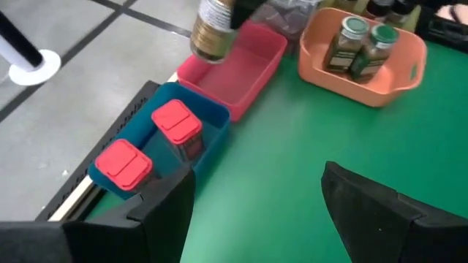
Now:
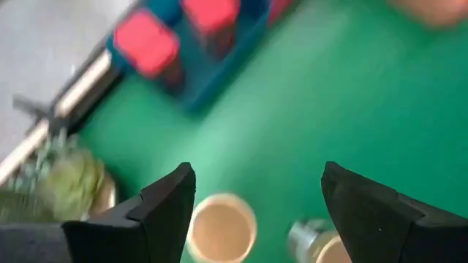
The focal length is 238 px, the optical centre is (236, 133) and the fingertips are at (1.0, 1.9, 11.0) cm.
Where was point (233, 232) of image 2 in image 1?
out of view
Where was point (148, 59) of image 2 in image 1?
[125, 177]
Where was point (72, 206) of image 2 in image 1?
out of view
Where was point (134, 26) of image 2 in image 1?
[111, 151]
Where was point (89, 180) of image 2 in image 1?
out of view
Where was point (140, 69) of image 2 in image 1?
[118, 186]
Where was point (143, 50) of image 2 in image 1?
[121, 169]
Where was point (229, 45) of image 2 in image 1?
[200, 149]
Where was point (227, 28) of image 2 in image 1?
[195, 138]
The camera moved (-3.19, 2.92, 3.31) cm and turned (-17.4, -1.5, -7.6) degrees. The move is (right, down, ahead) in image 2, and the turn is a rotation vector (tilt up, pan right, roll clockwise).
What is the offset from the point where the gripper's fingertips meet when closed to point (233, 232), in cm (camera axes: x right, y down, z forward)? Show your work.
In image 1: out of view, so can't triangulate
Depth by eye ≈ 20.8 cm
Right of the camera = (x − centre x) × depth / focal length = (233 − 236) × 20.8 / 238 = -0.3 cm
Down from the camera = (y − centre y) × depth / focal length = (232 − 133) × 20.8 / 238 = 8.7 cm
Offset = (right, down, depth) − fingertips = (-0.3, 8.7, 20.8) − (1.0, 1.9, 11.0) = (-1.3, 6.8, 9.8) cm
If I closed now, would that point be between the fingertips? no
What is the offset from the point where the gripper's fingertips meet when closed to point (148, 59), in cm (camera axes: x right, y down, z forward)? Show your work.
In image 1: (125, 177)
Lens distortion: small
Corrected for the turn = (125, 177) rotated by (17.4, 1.5, 7.6) degrees = (133, 90)
Shift in y = 90 − 59 = 31 px
Pixels from centre = 90 − 133 = -43 px
Depth = (focal length × move down − pixels from centre × move ahead) / shift = (238 × 2.92 − (-43) × 3.31) / 31 = (694.96 − (-142.33)) / 31 = 837.29 / 31 = 27.0 cm
Right of the camera ≈ -10.1 cm
Down from the camera ≈ -8.5 cm
Offset = (right, down, depth) − fingertips = (-10.1, -8.5, 27.0) − (1.0, 1.9, 11.0) = (-11.1, -10.4, 16.0) cm
If I closed now, would that point be between the fingertips? no
